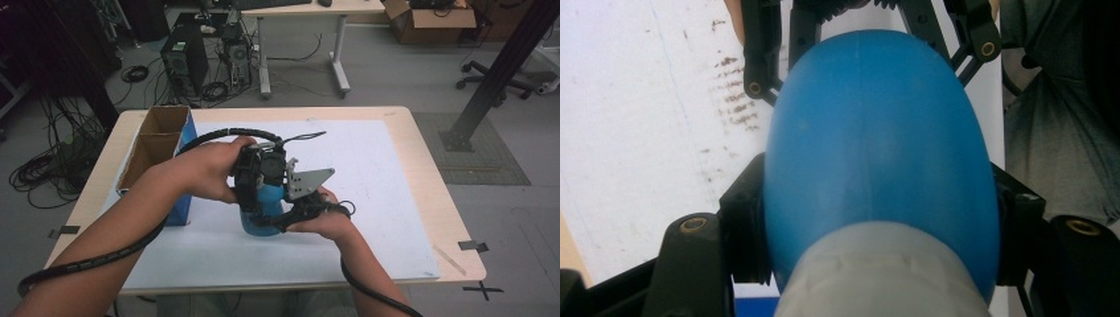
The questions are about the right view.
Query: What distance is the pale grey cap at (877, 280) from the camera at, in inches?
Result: 1.9 in
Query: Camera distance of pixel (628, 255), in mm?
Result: 351 mm
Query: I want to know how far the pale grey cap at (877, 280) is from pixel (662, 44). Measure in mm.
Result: 316 mm
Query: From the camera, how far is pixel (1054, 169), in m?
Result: 0.362 m
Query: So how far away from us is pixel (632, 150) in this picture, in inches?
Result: 12.2 in
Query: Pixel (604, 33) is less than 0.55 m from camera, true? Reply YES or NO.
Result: YES
